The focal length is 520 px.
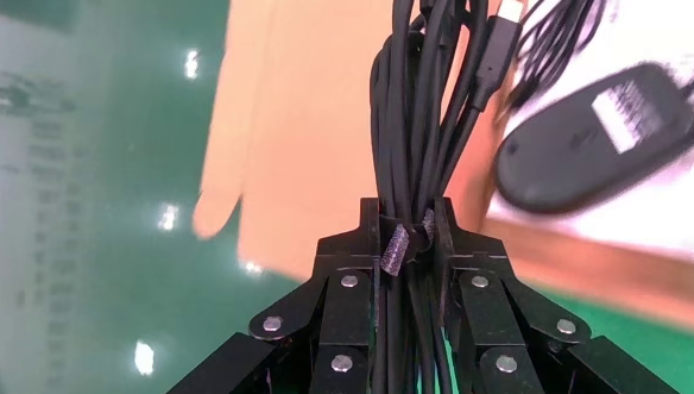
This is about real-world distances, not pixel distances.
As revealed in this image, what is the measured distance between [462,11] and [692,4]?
0.162m

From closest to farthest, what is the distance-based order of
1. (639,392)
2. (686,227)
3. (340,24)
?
(639,392) < (686,227) < (340,24)

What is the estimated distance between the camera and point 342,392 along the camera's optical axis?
87mm

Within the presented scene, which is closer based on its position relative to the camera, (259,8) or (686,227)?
(686,227)

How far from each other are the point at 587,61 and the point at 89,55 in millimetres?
761

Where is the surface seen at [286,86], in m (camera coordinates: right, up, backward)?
(-0.045, 0.084, -0.398)

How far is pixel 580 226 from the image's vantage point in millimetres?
270

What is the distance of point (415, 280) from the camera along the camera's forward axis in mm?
153

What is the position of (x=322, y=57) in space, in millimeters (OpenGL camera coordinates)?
(-17, 100, -374)

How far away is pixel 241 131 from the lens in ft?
1.421

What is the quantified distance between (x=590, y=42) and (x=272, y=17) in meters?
0.248

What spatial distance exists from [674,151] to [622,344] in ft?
0.330

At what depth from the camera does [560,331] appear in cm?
10.4

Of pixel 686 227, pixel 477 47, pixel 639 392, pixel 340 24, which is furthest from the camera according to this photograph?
pixel 340 24

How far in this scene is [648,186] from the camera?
9.80 inches

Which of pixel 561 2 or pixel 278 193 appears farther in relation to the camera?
pixel 278 193

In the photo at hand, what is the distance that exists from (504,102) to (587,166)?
0.067 metres

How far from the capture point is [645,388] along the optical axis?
0.286ft

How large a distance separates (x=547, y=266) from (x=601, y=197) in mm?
52

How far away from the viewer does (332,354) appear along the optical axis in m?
0.097

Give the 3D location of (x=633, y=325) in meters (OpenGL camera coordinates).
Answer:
(0.146, -0.065, -0.252)

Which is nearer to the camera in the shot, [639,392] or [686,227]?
[639,392]

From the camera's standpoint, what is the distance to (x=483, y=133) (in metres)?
0.294
